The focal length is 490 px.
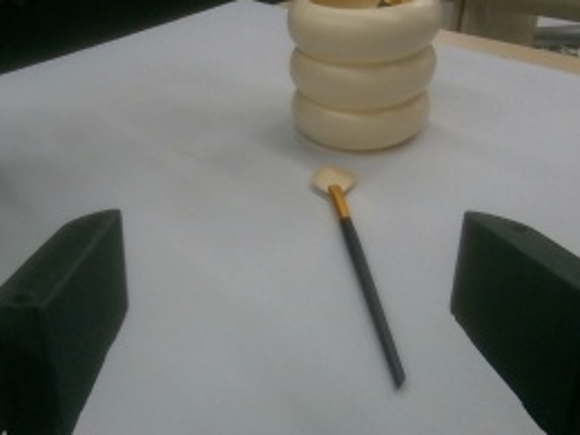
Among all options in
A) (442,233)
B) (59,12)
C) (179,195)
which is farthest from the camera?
(59,12)

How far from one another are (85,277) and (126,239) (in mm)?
228

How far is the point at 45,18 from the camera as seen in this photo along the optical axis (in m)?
0.94

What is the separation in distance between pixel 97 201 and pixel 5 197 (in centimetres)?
7.2

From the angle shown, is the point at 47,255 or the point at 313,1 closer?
the point at 47,255

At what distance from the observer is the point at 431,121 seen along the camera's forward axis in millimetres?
386

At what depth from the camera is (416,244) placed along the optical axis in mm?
276

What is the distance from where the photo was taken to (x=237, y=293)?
9.91 inches

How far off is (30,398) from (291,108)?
333 mm

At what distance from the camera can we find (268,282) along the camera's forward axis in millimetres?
258

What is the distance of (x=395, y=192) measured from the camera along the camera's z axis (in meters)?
0.32

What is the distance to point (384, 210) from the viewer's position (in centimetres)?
30.1

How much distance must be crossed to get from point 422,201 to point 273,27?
0.37m

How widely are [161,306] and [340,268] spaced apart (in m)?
0.10

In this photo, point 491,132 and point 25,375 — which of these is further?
point 491,132

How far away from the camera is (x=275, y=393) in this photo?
20.7 cm

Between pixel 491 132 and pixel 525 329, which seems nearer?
pixel 525 329

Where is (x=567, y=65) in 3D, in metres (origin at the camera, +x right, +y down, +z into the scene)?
(0.277, -0.153, 0.508)

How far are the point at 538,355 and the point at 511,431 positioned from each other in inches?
5.19

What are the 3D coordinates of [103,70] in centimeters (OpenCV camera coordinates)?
(-20.3, -16.0, 50.7)

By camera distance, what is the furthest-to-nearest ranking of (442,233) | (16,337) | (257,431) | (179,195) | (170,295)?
(179,195) > (442,233) > (170,295) > (257,431) > (16,337)

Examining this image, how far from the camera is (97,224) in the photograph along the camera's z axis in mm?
88

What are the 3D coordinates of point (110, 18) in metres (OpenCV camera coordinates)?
(-0.403, -0.446, 1.041)
